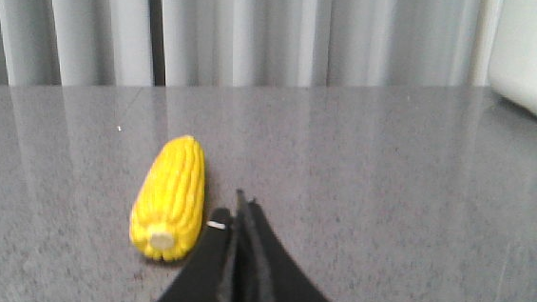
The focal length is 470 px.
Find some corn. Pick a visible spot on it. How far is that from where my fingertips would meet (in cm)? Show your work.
Where the fingertips would meet: at (241, 242), depth ≈ 11.7 cm
Corn: at (166, 214), depth ≈ 32.2 cm
Forward = object depth − fingertip depth = 32.2 − 11.7 = 20.5 cm
Right of the fingertips ≈ -4.6 cm
Down from the fingertips ≈ 3.7 cm
Straight-line distance = √(forward² + right² + down²) = √(20.5² + (-4.6)² + 3.7²) = 21.3 cm
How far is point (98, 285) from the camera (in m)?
0.312
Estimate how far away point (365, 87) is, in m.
0.784
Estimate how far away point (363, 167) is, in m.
0.482
